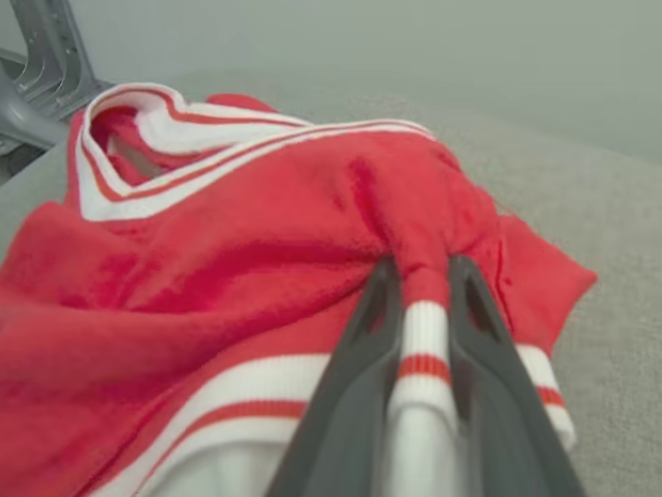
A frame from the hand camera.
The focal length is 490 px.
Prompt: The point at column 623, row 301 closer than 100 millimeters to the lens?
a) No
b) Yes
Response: a) No

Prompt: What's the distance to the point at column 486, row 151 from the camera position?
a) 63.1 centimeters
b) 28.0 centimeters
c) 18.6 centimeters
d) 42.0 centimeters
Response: b) 28.0 centimeters

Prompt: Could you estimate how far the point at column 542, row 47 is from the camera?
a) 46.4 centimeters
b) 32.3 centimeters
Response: a) 46.4 centimeters

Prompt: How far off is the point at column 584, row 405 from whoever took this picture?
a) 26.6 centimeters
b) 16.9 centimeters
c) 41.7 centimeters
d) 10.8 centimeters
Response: b) 16.9 centimeters

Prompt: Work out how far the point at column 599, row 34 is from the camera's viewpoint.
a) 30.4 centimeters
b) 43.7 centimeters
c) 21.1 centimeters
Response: b) 43.7 centimeters

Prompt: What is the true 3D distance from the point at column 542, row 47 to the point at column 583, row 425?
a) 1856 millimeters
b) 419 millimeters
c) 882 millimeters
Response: b) 419 millimeters

